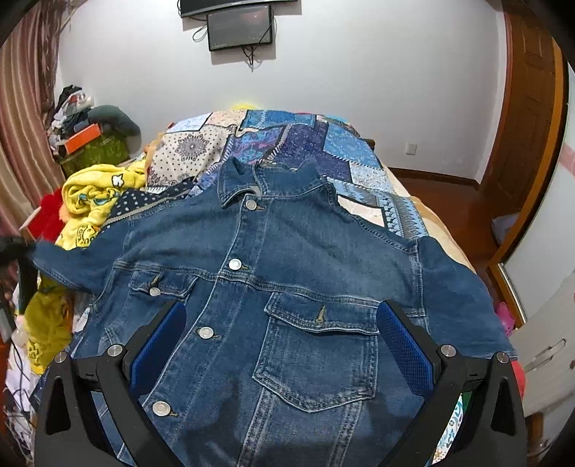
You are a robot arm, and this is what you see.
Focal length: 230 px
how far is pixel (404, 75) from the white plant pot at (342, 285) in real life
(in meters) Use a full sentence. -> This image doesn't seem to have a white plant pot in it.
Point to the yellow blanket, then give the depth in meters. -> (92, 201), 0.412 m
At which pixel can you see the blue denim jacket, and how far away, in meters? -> (286, 275), 0.290 m
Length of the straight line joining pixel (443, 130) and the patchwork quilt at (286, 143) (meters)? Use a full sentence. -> The estimated distance from the patchwork quilt at (286, 143) to pixel (443, 130) is 1.616 m.
